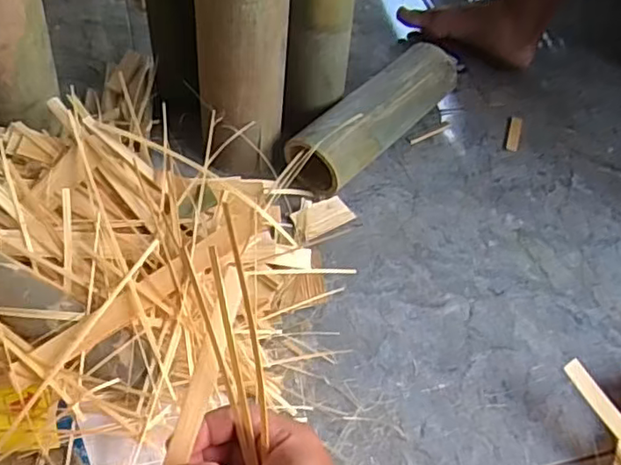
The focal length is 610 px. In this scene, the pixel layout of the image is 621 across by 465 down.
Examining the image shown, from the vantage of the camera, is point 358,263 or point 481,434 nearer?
point 481,434

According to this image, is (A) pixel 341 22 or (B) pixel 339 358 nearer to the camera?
(B) pixel 339 358

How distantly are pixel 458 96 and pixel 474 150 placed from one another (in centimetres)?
10.4

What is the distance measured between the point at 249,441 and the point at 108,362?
25.1 cm

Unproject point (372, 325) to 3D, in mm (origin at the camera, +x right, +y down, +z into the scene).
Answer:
(68, 103, 671)

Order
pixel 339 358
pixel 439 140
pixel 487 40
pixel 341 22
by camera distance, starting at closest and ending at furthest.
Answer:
pixel 339 358 → pixel 341 22 → pixel 439 140 → pixel 487 40

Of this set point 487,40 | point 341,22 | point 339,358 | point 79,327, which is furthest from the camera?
point 487,40

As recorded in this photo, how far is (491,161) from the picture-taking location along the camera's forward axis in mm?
852

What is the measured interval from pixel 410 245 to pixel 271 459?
0.443m

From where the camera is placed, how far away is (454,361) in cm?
65.6

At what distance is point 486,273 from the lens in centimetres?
73.5

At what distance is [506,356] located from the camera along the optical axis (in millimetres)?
668

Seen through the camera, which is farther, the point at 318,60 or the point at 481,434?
the point at 318,60

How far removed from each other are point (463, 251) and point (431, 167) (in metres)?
0.140

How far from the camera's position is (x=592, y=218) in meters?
0.811

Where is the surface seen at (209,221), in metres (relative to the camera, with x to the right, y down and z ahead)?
(-0.105, -0.011, 0.623)

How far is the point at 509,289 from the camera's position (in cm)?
72.4

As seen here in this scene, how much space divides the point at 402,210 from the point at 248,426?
0.469m

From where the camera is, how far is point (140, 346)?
565mm

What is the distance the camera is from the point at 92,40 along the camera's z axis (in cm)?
92.2

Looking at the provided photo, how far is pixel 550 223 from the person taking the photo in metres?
0.798

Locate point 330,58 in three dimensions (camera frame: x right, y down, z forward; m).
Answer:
(0.024, -0.211, 0.745)

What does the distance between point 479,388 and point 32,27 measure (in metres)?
0.598
